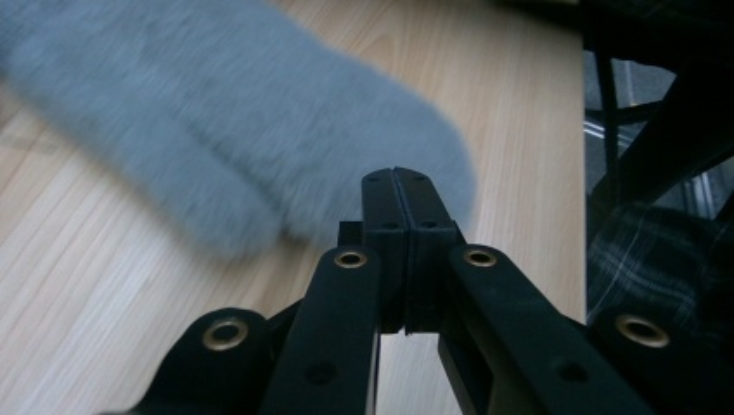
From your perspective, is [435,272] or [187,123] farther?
[187,123]

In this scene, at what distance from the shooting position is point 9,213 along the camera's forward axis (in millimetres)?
129

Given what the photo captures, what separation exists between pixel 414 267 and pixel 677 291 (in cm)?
24.1

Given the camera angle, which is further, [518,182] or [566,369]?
[518,182]

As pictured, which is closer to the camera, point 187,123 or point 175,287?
point 175,287

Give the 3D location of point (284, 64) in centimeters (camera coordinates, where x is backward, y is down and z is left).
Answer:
(-18.3, -7.0, 4.0)

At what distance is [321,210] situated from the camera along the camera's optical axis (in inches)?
5.73

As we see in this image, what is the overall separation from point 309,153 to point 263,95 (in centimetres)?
3.6

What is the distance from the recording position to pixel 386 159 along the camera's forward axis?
0.548ft

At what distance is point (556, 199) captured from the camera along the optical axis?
0.579 ft

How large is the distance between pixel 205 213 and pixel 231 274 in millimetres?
26

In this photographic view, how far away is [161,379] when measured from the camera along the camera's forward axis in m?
0.051

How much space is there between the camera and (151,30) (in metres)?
0.168

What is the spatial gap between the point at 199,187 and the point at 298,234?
0.041 meters

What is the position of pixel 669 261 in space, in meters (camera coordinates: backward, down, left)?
(-0.244, 0.035, -0.197)

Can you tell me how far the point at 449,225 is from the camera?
84 mm

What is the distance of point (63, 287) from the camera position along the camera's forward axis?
12.1 cm
